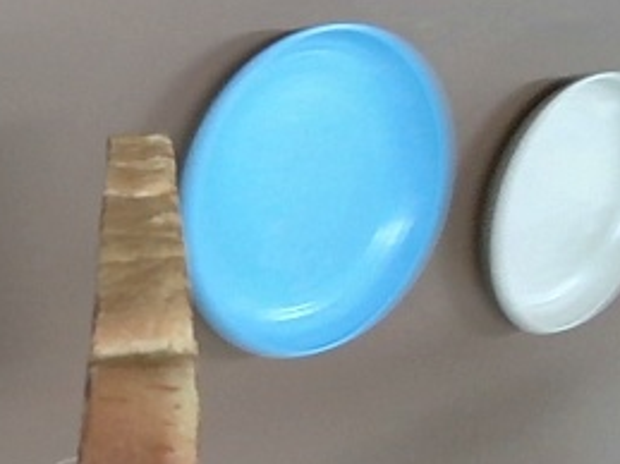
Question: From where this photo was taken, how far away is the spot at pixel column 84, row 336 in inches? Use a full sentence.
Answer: As far as I can tell, the spot at pixel column 84, row 336 is 19.5 inches from the camera.

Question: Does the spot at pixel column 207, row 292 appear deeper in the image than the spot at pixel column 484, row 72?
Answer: Nope

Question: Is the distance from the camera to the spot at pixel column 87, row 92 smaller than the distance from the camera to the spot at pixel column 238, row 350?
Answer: Yep

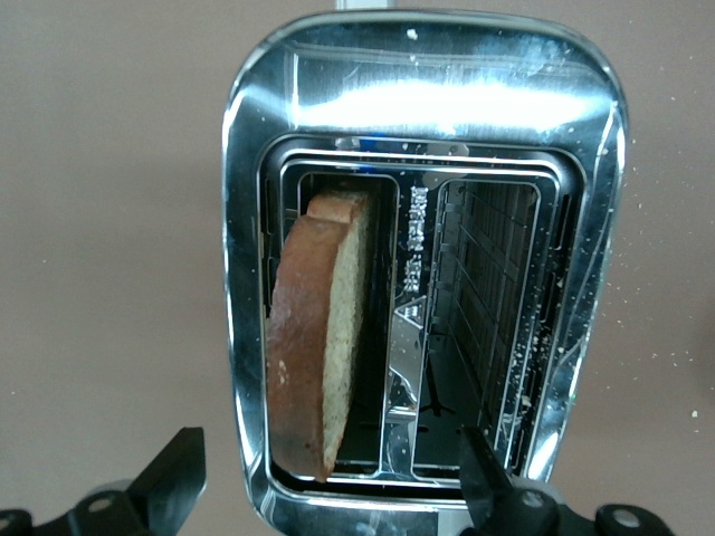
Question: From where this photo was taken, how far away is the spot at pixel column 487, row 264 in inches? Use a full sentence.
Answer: As far as I can tell, the spot at pixel column 487, row 264 is 8.8 inches from the camera.

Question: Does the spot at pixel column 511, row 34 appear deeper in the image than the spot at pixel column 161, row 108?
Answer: Nope

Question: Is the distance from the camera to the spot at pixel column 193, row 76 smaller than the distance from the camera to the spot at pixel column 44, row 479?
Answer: Yep

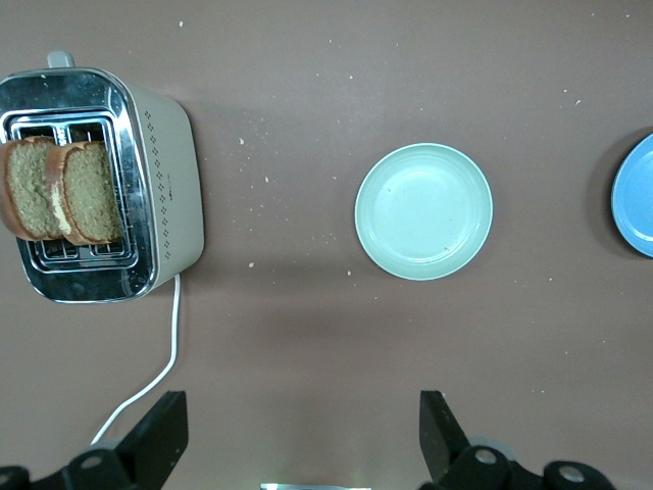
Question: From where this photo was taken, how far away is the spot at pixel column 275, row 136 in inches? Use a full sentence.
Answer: As far as I can tell, the spot at pixel column 275, row 136 is 22.5 inches from the camera.

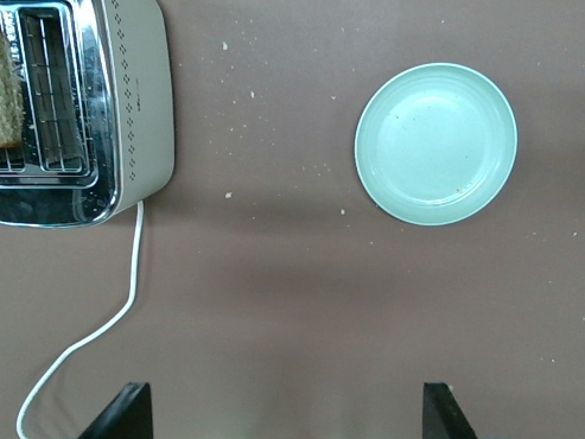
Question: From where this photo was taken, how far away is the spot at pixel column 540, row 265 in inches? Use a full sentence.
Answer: As far as I can tell, the spot at pixel column 540, row 265 is 23.7 inches from the camera.

